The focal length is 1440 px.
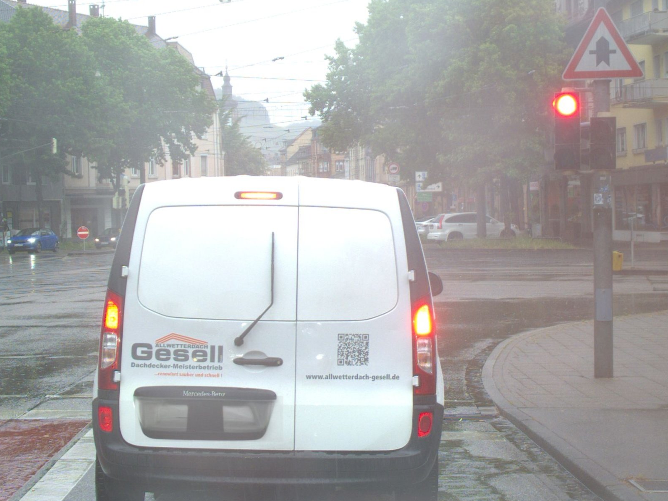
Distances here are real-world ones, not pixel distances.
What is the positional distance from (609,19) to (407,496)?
28.3 ft

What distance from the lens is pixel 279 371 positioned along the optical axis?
22.3 ft

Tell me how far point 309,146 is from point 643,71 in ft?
28.4

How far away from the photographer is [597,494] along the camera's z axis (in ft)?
27.6

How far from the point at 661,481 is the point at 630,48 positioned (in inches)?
281

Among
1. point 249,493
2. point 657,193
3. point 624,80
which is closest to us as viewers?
point 249,493

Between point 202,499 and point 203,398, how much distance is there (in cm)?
47

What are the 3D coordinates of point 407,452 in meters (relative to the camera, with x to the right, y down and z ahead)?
(0.35, 0.95, 6.85)

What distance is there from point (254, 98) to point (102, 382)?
155 cm

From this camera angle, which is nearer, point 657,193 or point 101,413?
point 101,413

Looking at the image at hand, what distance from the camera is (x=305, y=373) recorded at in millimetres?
6825

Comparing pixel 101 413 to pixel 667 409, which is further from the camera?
pixel 667 409

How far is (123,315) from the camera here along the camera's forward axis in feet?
22.9

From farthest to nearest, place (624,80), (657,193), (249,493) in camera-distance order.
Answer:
(624,80) → (657,193) → (249,493)

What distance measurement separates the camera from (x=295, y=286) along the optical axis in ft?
22.4

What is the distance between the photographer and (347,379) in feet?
22.5

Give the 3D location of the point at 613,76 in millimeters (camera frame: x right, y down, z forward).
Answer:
(2855, -1768, 14735)

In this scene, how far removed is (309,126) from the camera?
6.86 metres

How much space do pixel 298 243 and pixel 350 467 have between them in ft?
3.54

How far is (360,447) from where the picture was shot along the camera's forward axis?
6.84 meters

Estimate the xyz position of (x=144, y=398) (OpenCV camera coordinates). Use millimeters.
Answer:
(-901, 698, 6838)

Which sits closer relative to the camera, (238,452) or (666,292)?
(238,452)

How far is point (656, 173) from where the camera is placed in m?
11.8
